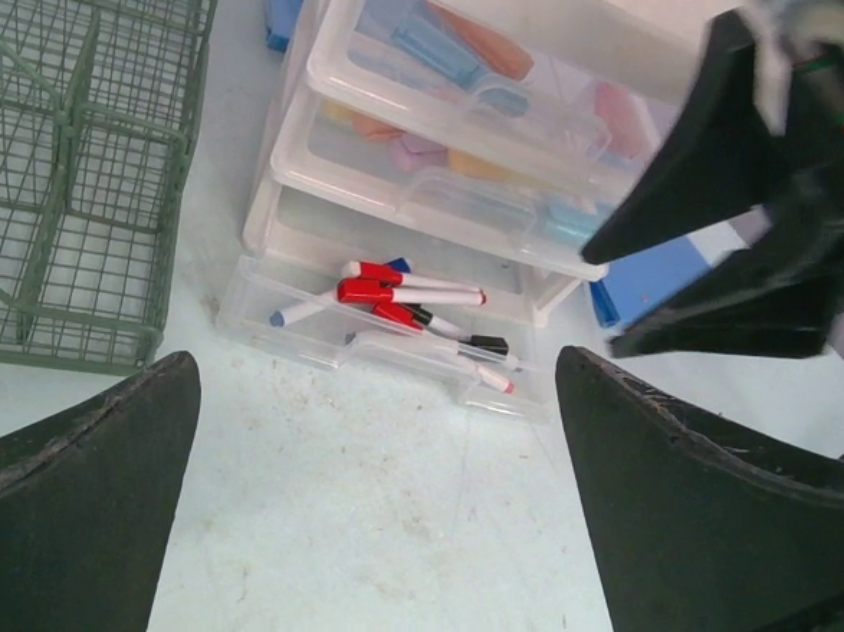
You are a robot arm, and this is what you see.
Operator: How far away is the red marker at (360, 290) from the hand's fingertips in cm? Return JSON.
Robot: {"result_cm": 22.9}
